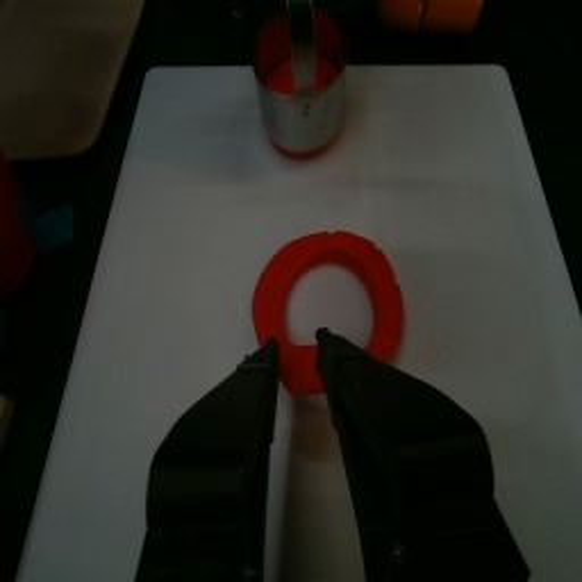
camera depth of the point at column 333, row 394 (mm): 124
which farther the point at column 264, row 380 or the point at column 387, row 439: point at column 264, row 380
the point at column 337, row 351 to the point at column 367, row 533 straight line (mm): 42
